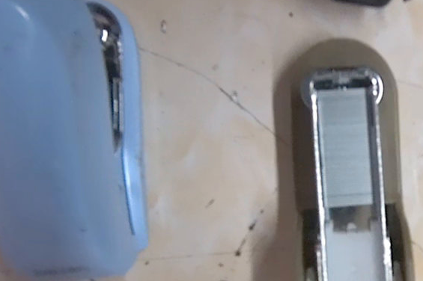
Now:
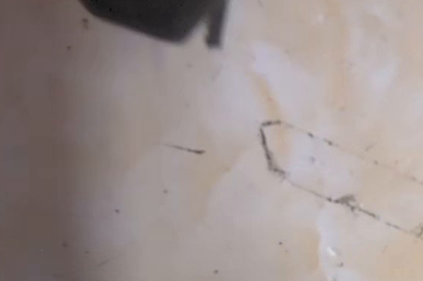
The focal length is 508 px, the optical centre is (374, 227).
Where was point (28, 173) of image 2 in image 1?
out of view
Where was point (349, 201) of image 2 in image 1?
out of view
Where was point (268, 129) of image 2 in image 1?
out of view
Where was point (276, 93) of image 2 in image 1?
out of view
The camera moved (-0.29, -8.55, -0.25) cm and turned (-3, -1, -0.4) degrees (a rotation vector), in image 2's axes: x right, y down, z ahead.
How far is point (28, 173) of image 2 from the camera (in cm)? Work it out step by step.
In image 1: out of view, so can't triangulate
Depth ≈ 11.7 cm
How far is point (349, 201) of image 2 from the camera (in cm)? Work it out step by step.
In image 1: out of view, so can't triangulate
Depth ≈ 12.3 cm
